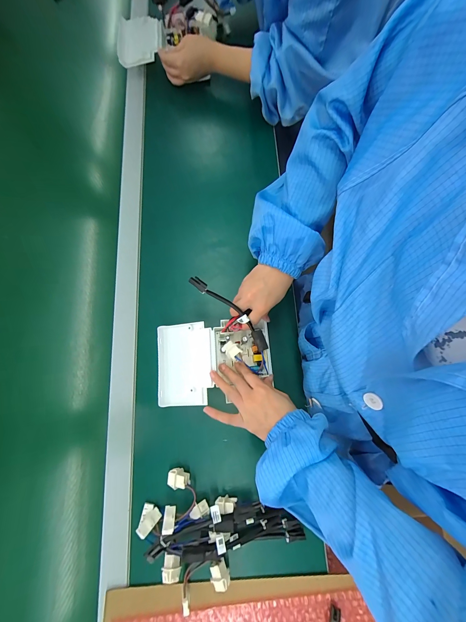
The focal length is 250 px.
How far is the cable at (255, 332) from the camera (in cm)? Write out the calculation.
Edge pixels: (194, 276), (268, 348)
Actual size ≈ 15.4 cm
Apparent size = √((268 − 194)² + (348 − 276)²) = 103 px
Depth = focal length × actual size / apparent size = 250 × 15.4 / 103 = 37.4 cm
